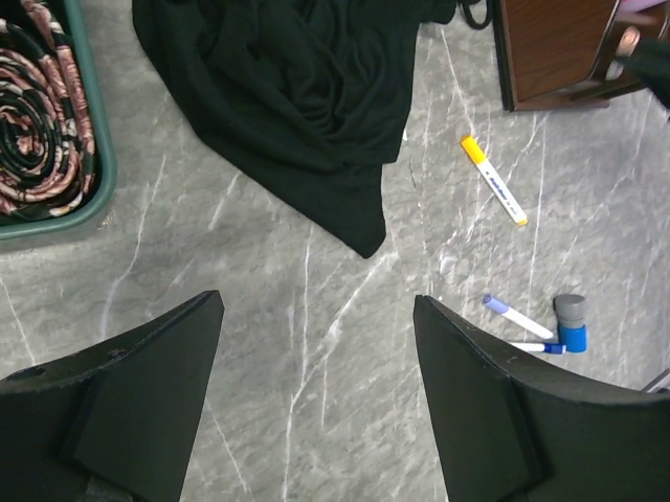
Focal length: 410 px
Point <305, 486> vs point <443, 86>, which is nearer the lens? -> point <305, 486>
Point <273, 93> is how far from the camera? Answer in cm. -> 26.0 cm
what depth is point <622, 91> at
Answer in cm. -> 49.2 cm
